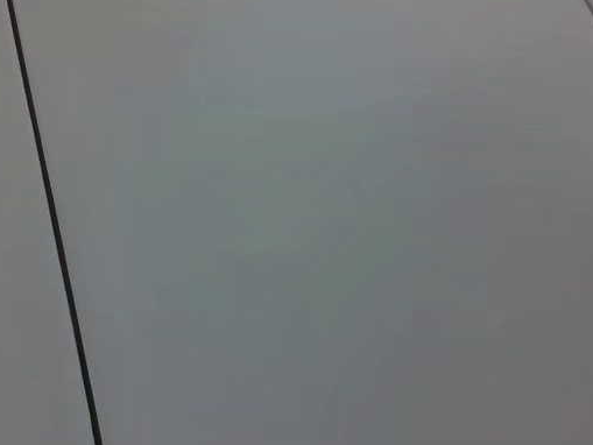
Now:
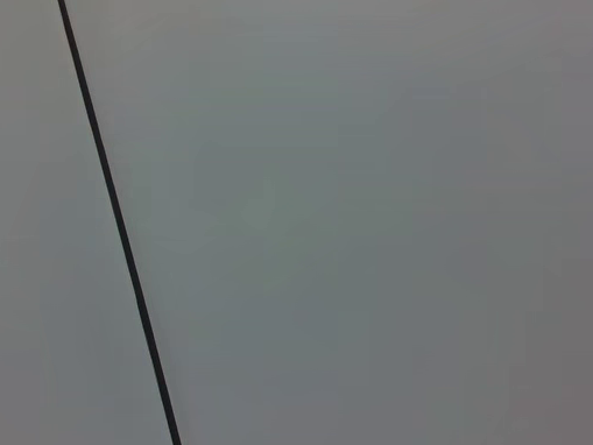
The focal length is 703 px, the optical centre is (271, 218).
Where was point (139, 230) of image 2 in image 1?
[97, 366]
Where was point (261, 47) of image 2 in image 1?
[215, 202]
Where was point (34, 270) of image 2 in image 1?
[0, 404]
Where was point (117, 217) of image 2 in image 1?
[78, 354]
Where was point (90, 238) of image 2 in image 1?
[53, 374]
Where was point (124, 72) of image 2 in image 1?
[93, 223]
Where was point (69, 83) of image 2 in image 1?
[44, 231]
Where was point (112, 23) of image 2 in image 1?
[85, 179]
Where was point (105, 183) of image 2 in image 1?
[70, 322]
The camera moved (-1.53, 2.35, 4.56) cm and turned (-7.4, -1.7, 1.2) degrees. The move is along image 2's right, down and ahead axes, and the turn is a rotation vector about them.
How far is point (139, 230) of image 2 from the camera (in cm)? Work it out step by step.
In image 1: (97, 366)
Lens distortion: small
Without the rotation = (97, 366) rotated by (7.4, 1.7, -1.2) degrees = (124, 276)
Parallax in y = 276 − 230 = 46 px
Pixels from centre = 276 − 218 = 58 px
Depth = (focal length × move down − pixels from centre × move ahead) / parallax = (703 × 2.35 − 58 × 4.56) / 46 = (1652.05 − 264.48) / 46 = 1387.57 / 46 = 30.2 cm
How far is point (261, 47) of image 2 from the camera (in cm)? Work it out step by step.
In image 1: (215, 202)
Lens distortion: small
Without the rotation = (215, 202) rotated by (7.4, 1.7, -1.2) degrees = (234, 111)
Parallax in y = 111 − 47 = 64 px
Pixels from centre = 111 − 218 = -107 px
Depth = (focal length × move down − pixels from centre × move ahead) / parallax = (703 × 2.35 − (-107) × 4.56) / 64 = (1652.05 − (-487.92)) / 64 = 2139.97 / 64 = 33.4 cm
